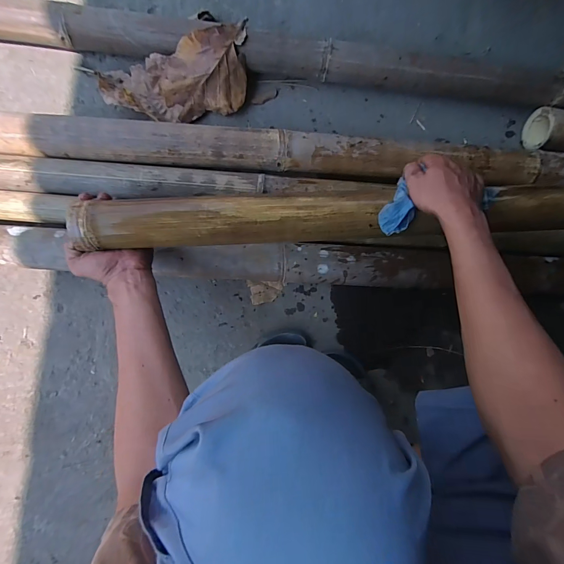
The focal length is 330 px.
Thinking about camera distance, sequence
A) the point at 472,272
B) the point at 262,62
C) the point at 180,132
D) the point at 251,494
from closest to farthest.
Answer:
the point at 251,494 → the point at 472,272 → the point at 180,132 → the point at 262,62

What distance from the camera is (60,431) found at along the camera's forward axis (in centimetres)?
60.4

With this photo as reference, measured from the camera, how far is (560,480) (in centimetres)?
25.3

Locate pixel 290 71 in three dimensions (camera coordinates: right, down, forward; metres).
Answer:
(0.017, -0.408, 0.634)

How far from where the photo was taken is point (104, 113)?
636 millimetres

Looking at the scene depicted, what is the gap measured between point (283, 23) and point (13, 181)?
2.011 ft

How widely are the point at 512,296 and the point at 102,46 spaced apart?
0.762 meters

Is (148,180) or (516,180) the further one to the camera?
(516,180)

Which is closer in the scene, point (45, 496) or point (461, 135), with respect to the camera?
point (45, 496)

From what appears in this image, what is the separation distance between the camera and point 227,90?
623mm

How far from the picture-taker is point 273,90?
675 mm

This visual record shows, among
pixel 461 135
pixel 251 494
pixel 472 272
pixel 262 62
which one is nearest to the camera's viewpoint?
pixel 251 494

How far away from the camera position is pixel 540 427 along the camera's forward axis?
288 millimetres

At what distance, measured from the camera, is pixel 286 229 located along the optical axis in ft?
1.540

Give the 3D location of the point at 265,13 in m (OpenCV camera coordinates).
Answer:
(-0.035, -0.570, 0.696)

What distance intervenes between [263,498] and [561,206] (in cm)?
60.3

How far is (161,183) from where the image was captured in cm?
57.8

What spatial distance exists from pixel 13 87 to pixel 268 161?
1.686 ft

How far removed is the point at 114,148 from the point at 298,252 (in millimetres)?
367

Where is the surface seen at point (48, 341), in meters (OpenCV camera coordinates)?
(-0.431, 0.109, 0.605)

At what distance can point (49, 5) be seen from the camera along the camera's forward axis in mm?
569

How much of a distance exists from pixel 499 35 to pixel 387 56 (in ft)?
1.110

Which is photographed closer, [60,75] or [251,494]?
[251,494]
